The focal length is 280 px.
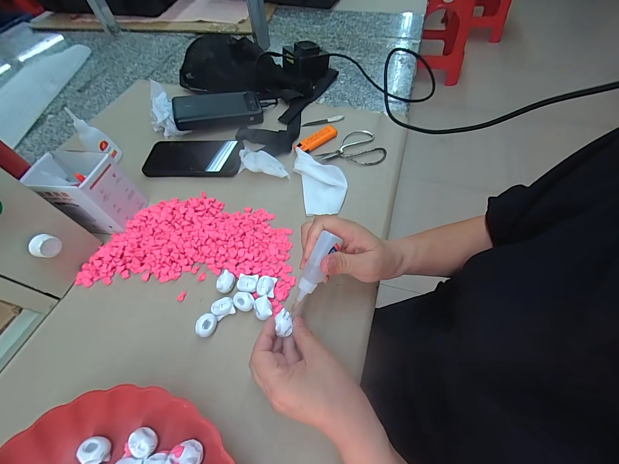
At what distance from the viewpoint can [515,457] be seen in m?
0.179

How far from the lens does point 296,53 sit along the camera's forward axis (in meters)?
0.555

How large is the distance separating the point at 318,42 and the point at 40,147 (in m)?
0.670

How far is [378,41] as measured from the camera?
696 mm

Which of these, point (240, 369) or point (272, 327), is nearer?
point (272, 327)

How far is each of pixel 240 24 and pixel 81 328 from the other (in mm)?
840

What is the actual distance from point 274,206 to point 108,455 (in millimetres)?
343

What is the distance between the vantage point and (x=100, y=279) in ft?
1.198

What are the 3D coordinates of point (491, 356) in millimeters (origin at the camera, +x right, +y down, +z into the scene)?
(139, 95, 210)

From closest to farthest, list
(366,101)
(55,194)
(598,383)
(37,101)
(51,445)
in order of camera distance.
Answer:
(598,383)
(51,445)
(55,194)
(366,101)
(37,101)

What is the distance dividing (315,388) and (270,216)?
0.238m

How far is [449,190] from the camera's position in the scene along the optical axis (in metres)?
1.385

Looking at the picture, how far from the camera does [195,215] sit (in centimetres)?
38.7

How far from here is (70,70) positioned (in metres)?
0.683

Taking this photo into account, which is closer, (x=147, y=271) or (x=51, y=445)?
(x=51, y=445)

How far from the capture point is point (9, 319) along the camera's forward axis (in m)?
0.332

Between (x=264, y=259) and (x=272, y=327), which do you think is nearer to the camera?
(x=272, y=327)

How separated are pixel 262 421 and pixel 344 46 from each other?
0.784 meters

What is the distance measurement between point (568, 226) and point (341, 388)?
9.12 inches

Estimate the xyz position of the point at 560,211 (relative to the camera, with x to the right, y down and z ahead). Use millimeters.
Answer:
(219, -18, 241)

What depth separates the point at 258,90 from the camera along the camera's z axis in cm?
57.5

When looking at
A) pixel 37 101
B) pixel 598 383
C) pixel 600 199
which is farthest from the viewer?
pixel 37 101

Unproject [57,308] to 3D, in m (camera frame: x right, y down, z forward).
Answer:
(-0.319, 0.097, 0.349)
